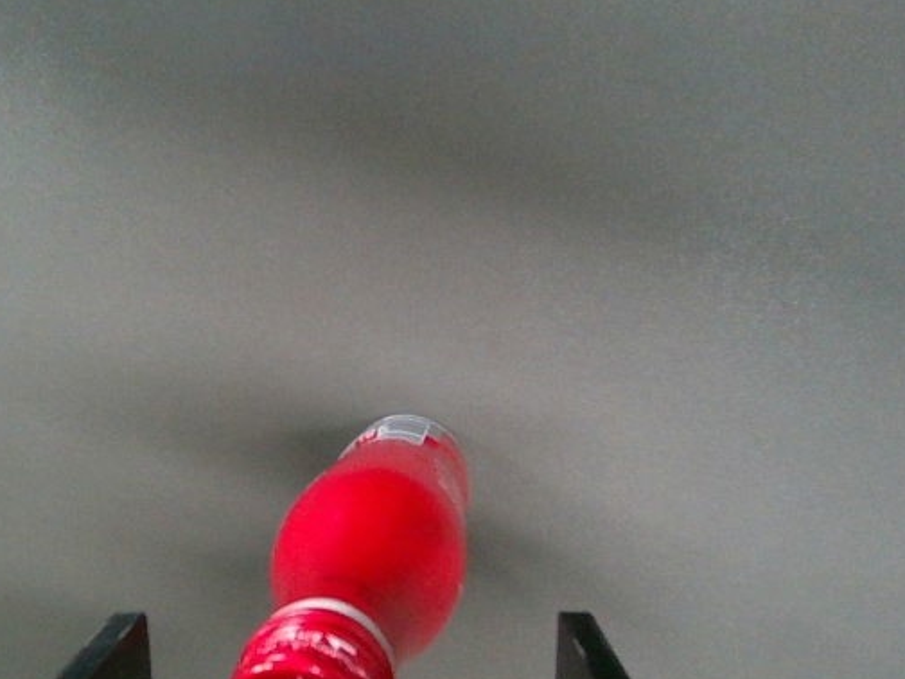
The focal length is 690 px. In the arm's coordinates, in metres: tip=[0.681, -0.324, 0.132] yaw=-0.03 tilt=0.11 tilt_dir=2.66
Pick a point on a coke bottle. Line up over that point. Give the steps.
Coke bottle: pixel (365, 602)
Spot straight below the gripper: (345, 624)
Offset right in the image ≈ 0.008 m
Offset up in the image ≈ 0.012 m
Image right, in the arm's axes = (cos(yaw), sin(yaw)) = (cos(-0.03), sin(-0.03)) = (1.000, -0.030)
Image up, in the arm's axes = (-sin(yaw), cos(yaw)) = (0.030, 1.000)
Move = offset right × image right + offset up × image up = 0.008 × (1.000, -0.030) + 0.012 × (0.030, 1.000) = (0.008, 0.012) m
Target = tip + move = (0.681, -0.324) + (0.008, 0.012) = (0.689, -0.312) m
Distance to move = √(0.008² + 0.012²) = 0.014 m
Lined up before the move (within 0.02 m)? 0.014 < 0.02, so yes
